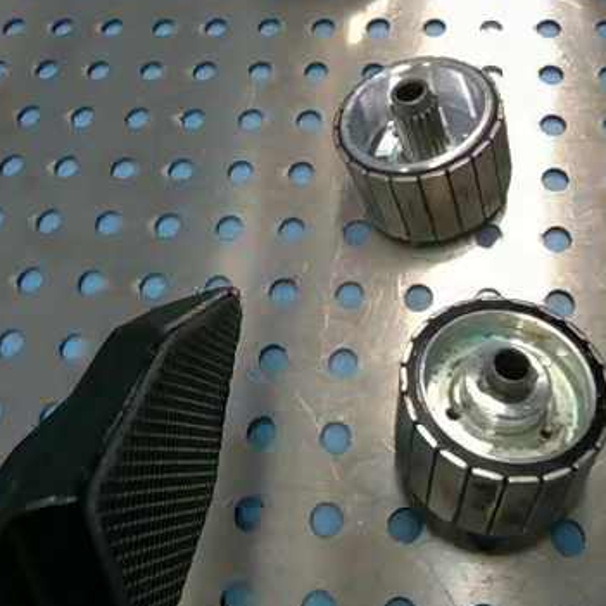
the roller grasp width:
33mm
